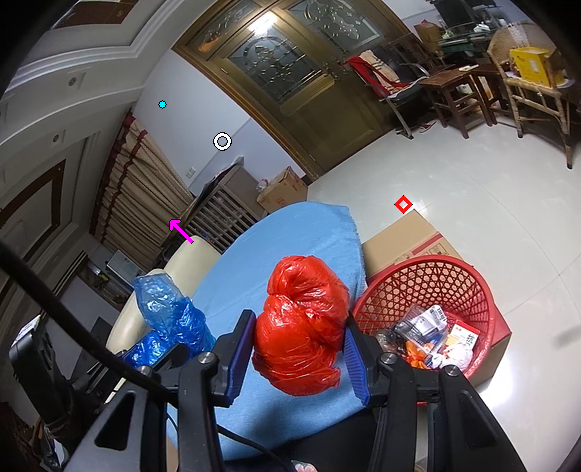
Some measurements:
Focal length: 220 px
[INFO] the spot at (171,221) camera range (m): 3.21
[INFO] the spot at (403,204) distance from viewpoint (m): 1.33
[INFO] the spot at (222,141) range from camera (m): 2.46
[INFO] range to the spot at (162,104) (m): 2.07
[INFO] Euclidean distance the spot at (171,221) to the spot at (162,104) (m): 1.86
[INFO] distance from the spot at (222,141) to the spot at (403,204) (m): 2.28
